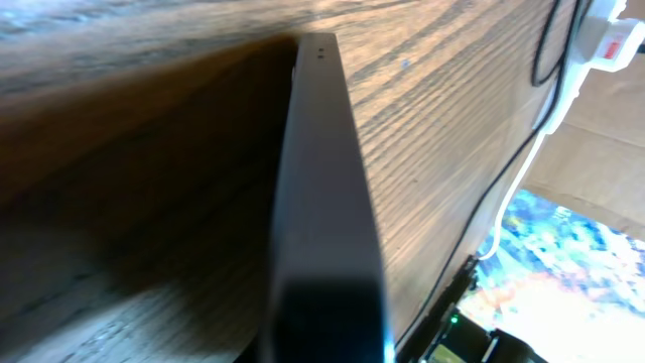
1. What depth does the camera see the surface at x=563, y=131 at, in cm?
The camera is 79.4 centimeters from the surface at x=563, y=131.
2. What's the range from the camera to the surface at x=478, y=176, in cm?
Estimated at 32.1 centimeters.
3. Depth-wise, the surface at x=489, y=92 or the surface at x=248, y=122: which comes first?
It's the surface at x=248, y=122.
